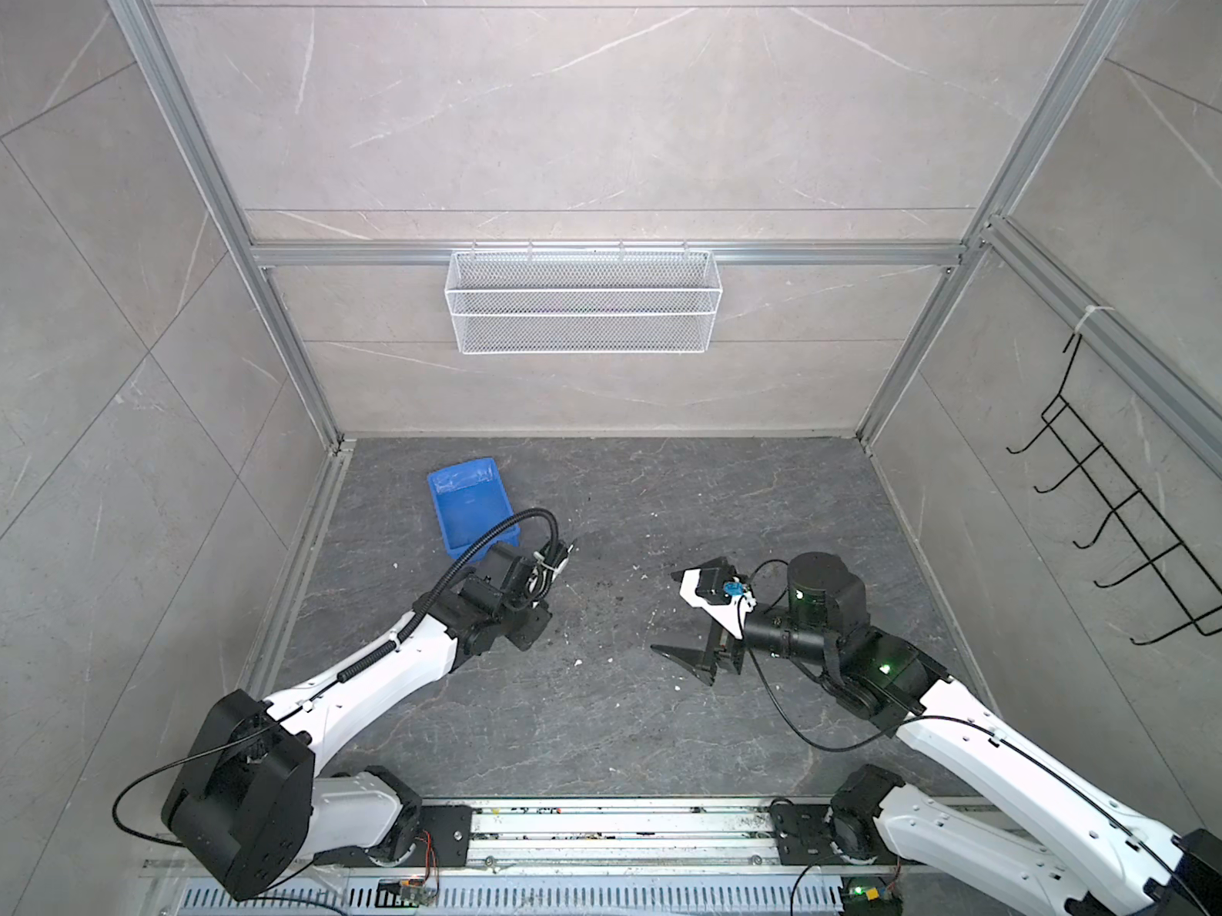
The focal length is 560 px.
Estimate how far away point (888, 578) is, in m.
1.01
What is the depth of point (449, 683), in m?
0.89
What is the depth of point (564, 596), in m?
0.98
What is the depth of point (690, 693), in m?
0.88
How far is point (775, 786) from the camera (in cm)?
79.6
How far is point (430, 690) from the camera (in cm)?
88.2
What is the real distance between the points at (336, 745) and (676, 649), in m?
0.36
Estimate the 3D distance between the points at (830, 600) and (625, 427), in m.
0.78
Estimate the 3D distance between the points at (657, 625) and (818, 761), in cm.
30.2
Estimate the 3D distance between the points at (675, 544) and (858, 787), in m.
0.48
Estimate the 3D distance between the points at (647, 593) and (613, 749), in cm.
26.9
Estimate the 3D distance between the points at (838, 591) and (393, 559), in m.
0.78
